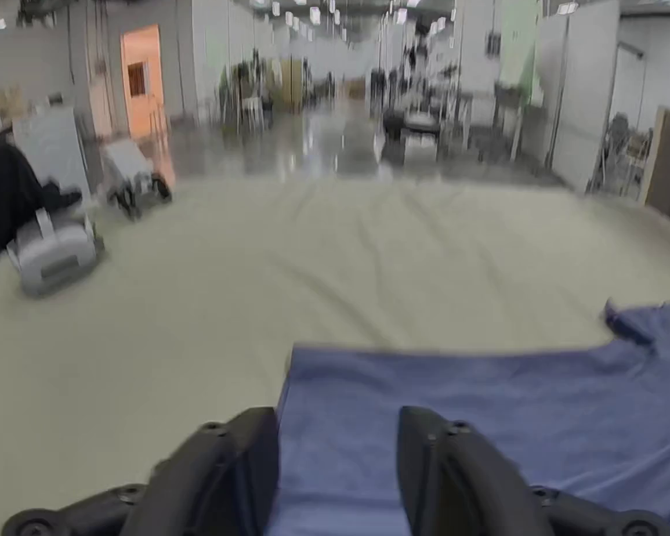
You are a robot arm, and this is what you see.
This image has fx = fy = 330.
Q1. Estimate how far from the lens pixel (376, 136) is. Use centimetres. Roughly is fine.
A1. Relative to the camera, pixel (376, 136) sits at a depth of 420 centimetres.

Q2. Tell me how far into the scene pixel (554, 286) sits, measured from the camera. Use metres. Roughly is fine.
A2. The distance from the camera to pixel (554, 286) is 0.48 metres.

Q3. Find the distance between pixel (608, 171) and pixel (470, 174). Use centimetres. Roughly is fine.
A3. The real-world distance between pixel (608, 171) and pixel (470, 174) is approximately 220 centimetres.

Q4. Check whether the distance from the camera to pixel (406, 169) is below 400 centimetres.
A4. Yes

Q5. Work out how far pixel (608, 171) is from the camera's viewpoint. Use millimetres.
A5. The estimated depth of pixel (608, 171) from the camera is 3070 millimetres.

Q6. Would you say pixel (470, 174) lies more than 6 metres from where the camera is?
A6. No

